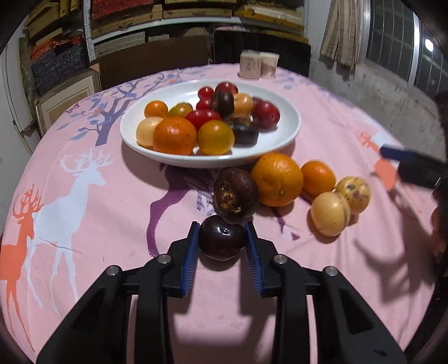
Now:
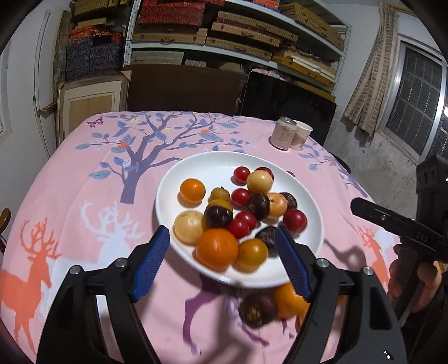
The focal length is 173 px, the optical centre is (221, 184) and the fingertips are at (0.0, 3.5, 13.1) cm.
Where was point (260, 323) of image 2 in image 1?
[238, 211]
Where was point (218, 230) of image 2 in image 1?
[172, 118]
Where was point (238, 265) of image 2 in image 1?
[203, 152]
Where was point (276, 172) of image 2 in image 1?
[242, 87]
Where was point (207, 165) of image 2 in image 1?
[171, 96]
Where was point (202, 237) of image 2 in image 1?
[157, 128]
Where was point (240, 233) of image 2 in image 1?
[200, 121]
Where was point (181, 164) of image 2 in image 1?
[145, 98]
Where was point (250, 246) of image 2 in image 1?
[210, 127]
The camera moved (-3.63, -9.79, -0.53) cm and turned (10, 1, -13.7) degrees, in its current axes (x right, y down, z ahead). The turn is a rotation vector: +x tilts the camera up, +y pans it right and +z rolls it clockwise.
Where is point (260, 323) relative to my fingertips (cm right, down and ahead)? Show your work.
Match in image 1: (238, 211)
Lens distortion: too large to triangulate
Estimated depth ~ 13.0 cm
Right of the camera ~ 3.9 cm
Down from the camera ~ 14.1 cm
From the fingertips = (right, down, depth) - fingertips = (3.9, 14.1, 13.0) - (0.0, 3.5, 13.1) = (3.9, 10.6, -0.1) cm
Between the fingers? no
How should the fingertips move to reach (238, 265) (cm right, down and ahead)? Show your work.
Match in image 1: (203, 152)
Lens distortion: too large to triangulate
Estimated depth ~ 18.3 cm
Right of the camera ~ 2.0 cm
Down from the camera ~ 9.3 cm
From the fingertips = (right, down, depth) - fingertips = (2.0, 9.3, 18.3) - (0.0, 3.5, 13.1) = (2.0, 5.8, 5.2) cm
Between the fingers? no
